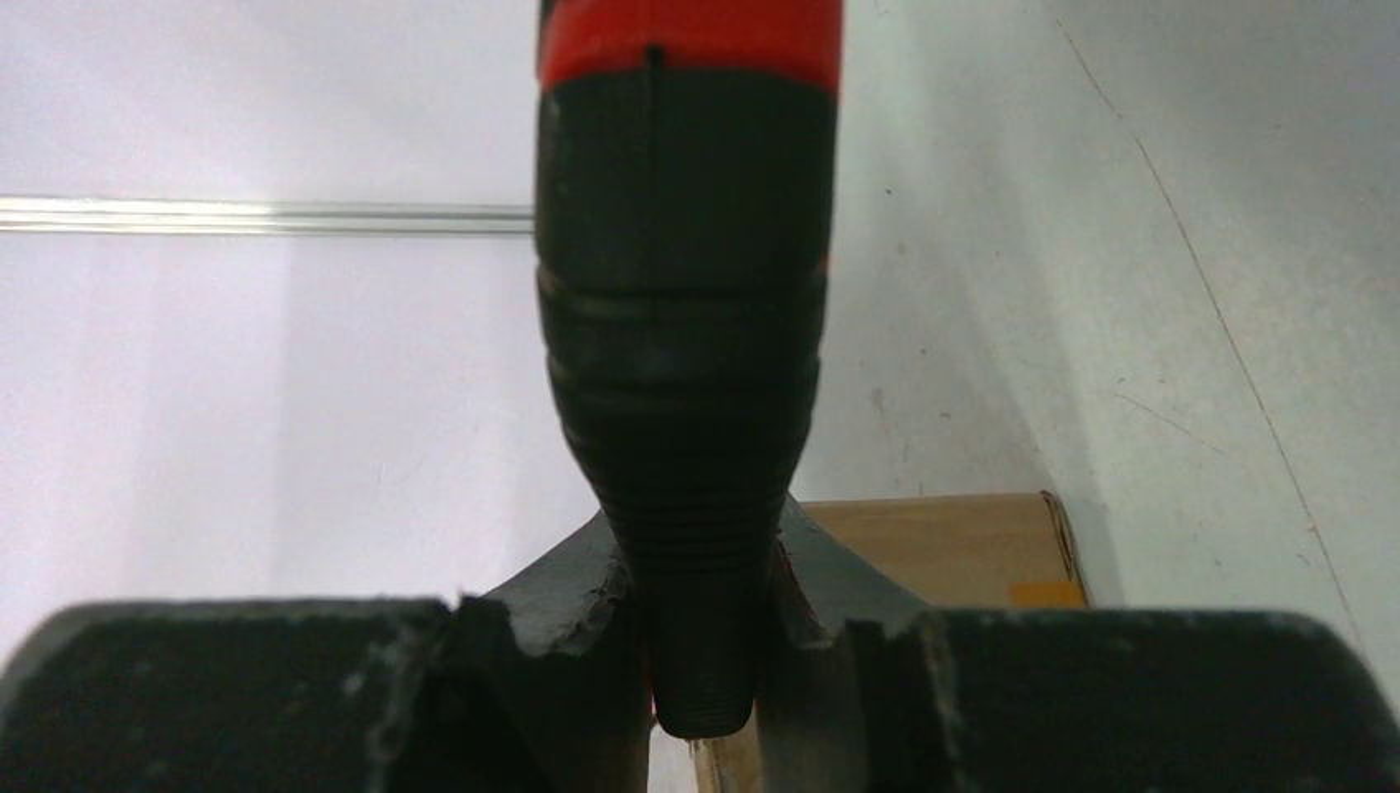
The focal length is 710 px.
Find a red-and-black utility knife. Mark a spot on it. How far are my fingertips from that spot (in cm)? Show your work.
Where the fingertips would meet: pixel (702, 483), depth ≈ 14.9 cm
Red-and-black utility knife: pixel (687, 83), depth ≈ 5.2 cm
Forward = object depth - fingertip depth = 5.2 - 14.9 = -9.7 cm
Right of the fingertips ≈ -0.1 cm
Down from the fingertips ≈ -4.1 cm
Distance = sqrt(forward^2 + right^2 + down^2) = sqrt((-9.7)^2 + (-0.1)^2 + (-4.1)^2) = 10.5 cm
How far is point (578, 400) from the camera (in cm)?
6.6
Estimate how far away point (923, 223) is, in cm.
29.1
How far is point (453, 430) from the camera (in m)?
0.83
